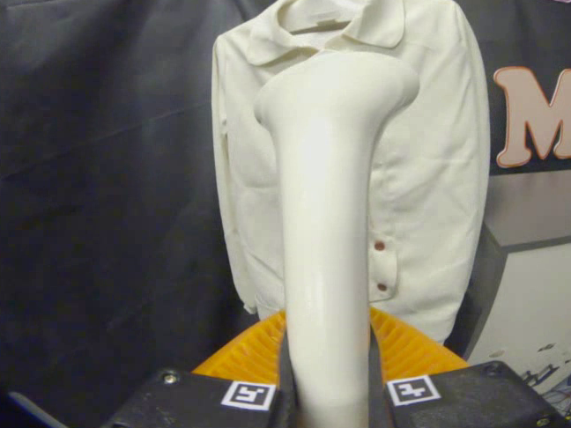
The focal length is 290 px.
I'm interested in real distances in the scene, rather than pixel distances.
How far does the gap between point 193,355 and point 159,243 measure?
1.028ft

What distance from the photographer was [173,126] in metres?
0.520

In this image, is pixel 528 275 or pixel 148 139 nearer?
pixel 528 275

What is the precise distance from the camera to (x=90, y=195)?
418 mm

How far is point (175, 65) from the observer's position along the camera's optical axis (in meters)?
0.499

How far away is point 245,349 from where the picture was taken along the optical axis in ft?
0.329

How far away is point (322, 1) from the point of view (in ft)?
0.823

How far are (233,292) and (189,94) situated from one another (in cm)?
50.9

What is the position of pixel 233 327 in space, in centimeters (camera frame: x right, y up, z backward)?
(-13.7, -31.7, -65.1)

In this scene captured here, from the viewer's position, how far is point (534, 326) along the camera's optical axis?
10.69 inches

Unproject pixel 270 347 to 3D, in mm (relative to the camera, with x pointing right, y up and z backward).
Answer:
(-8, -61, -103)

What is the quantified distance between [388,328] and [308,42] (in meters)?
0.324

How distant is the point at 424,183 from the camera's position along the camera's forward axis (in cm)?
27.5

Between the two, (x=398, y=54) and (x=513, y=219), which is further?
(x=513, y=219)

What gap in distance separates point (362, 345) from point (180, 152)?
0.540m

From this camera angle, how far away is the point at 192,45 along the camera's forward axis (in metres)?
0.514

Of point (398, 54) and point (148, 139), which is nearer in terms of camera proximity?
point (398, 54)

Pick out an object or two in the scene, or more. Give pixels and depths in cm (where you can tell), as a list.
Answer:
- garment steamer [329,216]
- cream jacket [422,158]: 26.6 cm
